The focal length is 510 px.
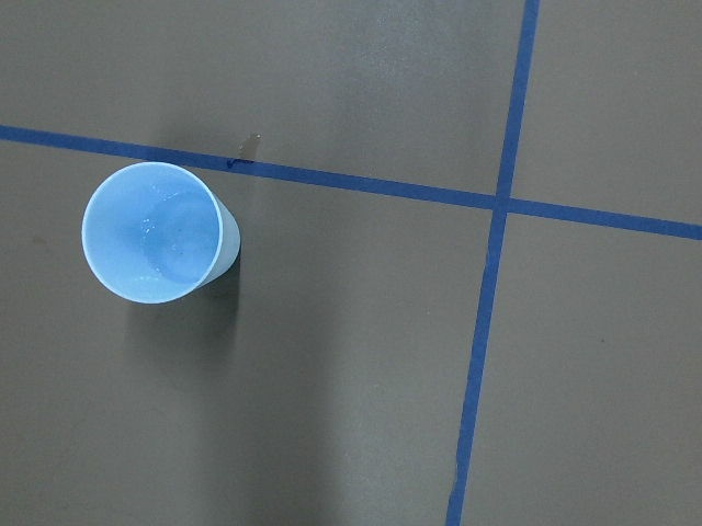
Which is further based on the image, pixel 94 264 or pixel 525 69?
pixel 525 69

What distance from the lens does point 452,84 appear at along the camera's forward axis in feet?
1.150

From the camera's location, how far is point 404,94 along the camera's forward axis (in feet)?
1.153

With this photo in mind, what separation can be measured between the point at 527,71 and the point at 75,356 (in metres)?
0.374

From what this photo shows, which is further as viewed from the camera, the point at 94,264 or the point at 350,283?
the point at 350,283

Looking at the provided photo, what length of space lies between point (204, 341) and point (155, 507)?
12.4 cm

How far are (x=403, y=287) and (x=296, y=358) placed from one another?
0.090 m

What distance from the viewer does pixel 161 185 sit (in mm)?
311

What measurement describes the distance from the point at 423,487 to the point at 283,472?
9.9cm

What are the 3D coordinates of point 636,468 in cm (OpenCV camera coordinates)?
(19.8, 14.4, 35.0)

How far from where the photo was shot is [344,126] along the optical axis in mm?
352

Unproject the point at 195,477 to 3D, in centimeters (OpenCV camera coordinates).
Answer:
(-11.0, 15.2, 35.6)

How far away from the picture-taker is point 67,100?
357 mm

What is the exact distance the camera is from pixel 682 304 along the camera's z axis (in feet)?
1.144

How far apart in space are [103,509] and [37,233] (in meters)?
0.201

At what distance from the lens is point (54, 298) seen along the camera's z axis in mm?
358

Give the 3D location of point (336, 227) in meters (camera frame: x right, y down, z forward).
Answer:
(-0.011, -0.024, 0.353)

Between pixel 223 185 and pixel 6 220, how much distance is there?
0.158m

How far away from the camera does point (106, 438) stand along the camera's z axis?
0.357 m

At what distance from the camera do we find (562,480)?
351mm
